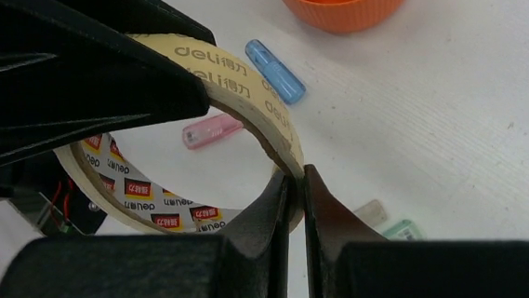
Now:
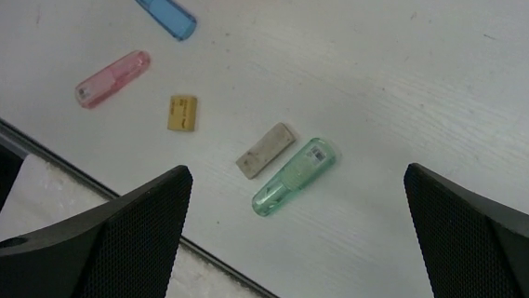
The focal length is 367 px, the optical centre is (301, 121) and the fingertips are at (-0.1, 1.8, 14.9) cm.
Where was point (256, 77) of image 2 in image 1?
[356, 153]
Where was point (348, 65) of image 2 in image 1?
[443, 159]
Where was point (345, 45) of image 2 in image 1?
[443, 140]
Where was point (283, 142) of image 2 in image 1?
[377, 219]
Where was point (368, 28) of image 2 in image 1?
[467, 128]
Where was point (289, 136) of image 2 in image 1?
[383, 215]
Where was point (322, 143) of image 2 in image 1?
[413, 227]
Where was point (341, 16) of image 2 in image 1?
[444, 112]
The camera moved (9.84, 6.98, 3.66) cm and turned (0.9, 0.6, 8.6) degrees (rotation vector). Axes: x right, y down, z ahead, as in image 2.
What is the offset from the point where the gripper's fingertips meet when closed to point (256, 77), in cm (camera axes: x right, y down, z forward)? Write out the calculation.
Same point in image 1: (356, 153)
Lens distortion: small
Corrected for the turn = (356, 153) rotated by (-0.9, -0.6, -8.6) degrees = (357, 150)
Parallax in x = 357 - 256 = 101 px
Pixels from centre = 357 - 301 = 56 px
Depth = (focal length · move right - pixels from centre · move ahead) / parallax = (367 · 9.84 - 56 · 3.66) / 101 = (3611.28 - 204.96) / 101 = 3406.32 / 101 = 33.7 cm
Right of the camera = (x - centre x) · depth / focal length = (256 - 301) · 33.7 / 367 = -4.1 cm
Down from the camera = (y - centre y) · depth / focal length = (77 - 121) · 33.7 / 367 = -4.0 cm
Offset = (right, down, depth) - fingertips = (-4.1, -4.0, 33.7) - (-0.1, 1.8, 14.9) = (-4.0, -5.8, 18.8) cm
Between the fingers? no
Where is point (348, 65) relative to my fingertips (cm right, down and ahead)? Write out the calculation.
Same point in image 1: (443, 159)
Lens distortion: small
Corrected for the turn = (443, 159) rotated by (-0.9, -0.6, -8.6) degrees = (443, 143)
Parallax in x = 443 - 348 = 95 px
Pixels from centre = 443 - 301 = 142 px
Depth = (focal length · move right - pixels from centre · move ahead) / parallax = (367 · 9.84 - 142 · 3.66) / 95 = (3611.28 - 519.72) / 95 = 3091.56 / 95 = 32.5 cm
Right of the camera = (x - centre x) · depth / focal length = (348 - 301) · 32.5 / 367 = 4.2 cm
Down from the camera = (y - centre y) · depth / focal length = (65 - 121) · 32.5 / 367 = -5.0 cm
Offset = (right, down, depth) - fingertips = (4.2, -5.0, 32.5) - (-0.1, 1.8, 14.9) = (4.3, -6.8, 17.6) cm
Between the fingers? no
